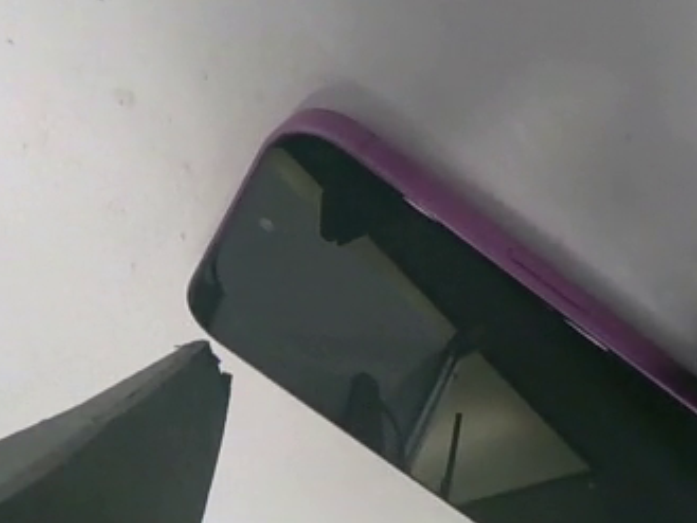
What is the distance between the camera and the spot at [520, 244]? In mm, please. 150 millimeters
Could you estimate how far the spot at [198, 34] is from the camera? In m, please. 0.159 meters
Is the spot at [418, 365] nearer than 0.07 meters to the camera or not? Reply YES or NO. NO
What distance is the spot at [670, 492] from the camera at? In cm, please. 15.9 centimeters
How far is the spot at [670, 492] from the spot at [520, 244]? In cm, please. 6.0 centimeters
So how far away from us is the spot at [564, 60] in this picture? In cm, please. 12.6 centimeters
